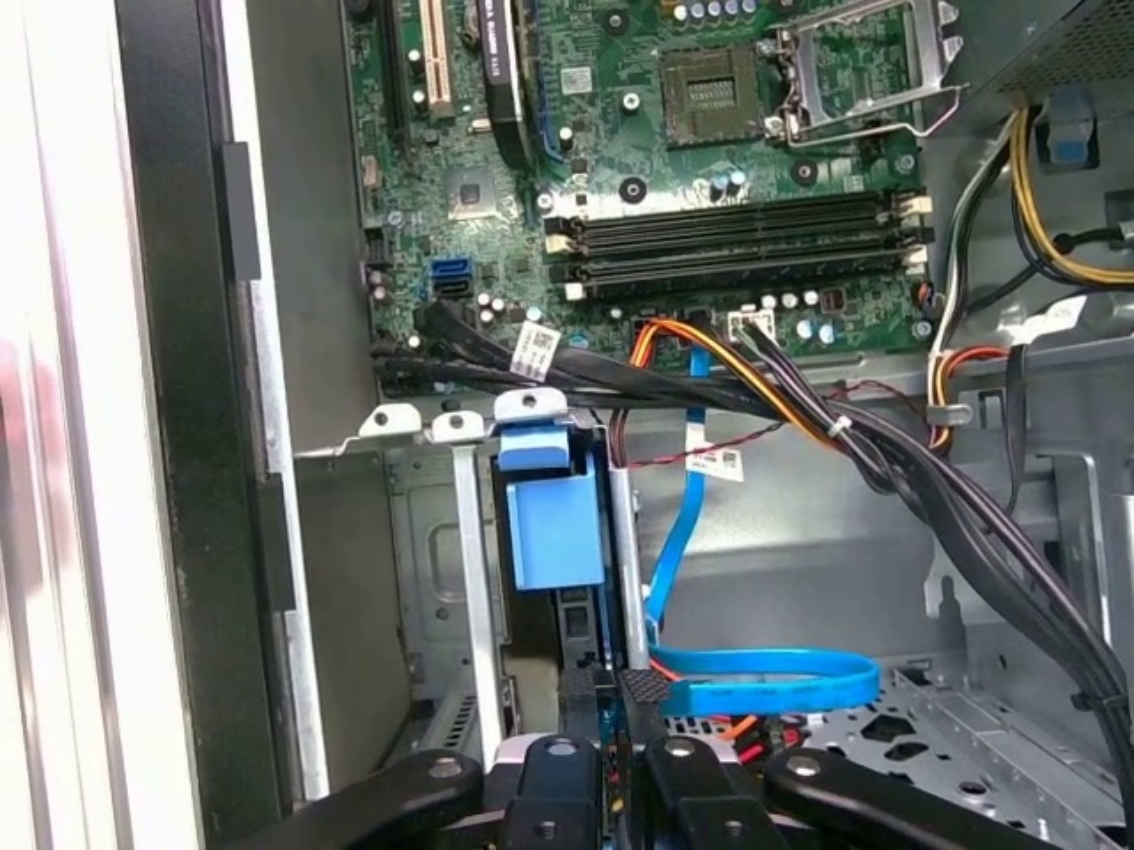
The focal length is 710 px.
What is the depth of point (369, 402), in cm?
28.8
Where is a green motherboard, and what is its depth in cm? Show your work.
Pixel: (647, 96)
Edge pixels: (360, 178), (918, 178)
Apparent span = 918 - 360 = 558 px
True span: about 24.2 cm
Depth = focal length * true span / apparent span = 710 * 24.2 / 558 = 30.8 cm
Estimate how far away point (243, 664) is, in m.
0.155
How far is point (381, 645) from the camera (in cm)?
28.2
